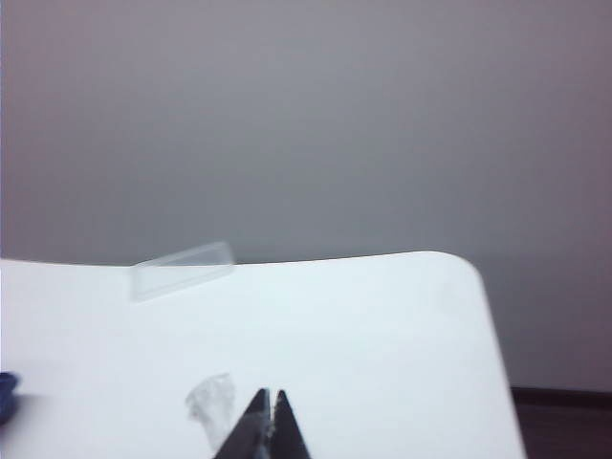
Quick one: the point at 434,335 or the point at 377,212, which is farther out from the camera? Format: JSON
Answer: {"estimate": "point at 377,212"}
How much deeper does the point at 531,400 sit in the image than the point at 316,57? (in cm) Format: JSON
Answer: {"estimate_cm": 46.3}
how far is it the point at 560,373 to the point at 377,212
(in cm) Format: JSON
Answer: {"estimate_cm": 62.8}
What is the distance between the point at 316,57 and the point at 434,335, measured point to point? (in cm) Format: JSON
Answer: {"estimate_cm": 44.2}
Tell me the distance from the camera to the point at 159,90. (in cm) Format: JSON
Answer: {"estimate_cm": 70.0}
At what distance from the camera does the point at 369,361 appear? (in cm) Format: JSON
Answer: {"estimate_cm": 38.9}
Estimate how far from the lens the point at 560,373 is. (in cm) Format: JSON
Answer: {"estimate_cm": 101.8}
Roughly how far is the point at 159,90 from the point at 531,400 in the actual scene? (in cm) Format: JSON
Answer: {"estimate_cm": 111.8}
